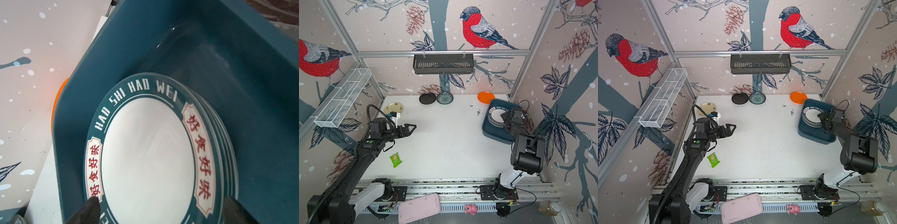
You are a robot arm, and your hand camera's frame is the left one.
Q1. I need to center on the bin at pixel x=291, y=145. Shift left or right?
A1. Right, that's it.

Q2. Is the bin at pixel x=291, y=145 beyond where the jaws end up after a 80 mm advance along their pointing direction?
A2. No

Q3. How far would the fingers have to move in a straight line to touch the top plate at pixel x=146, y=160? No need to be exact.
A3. Estimated at 0.07 m.

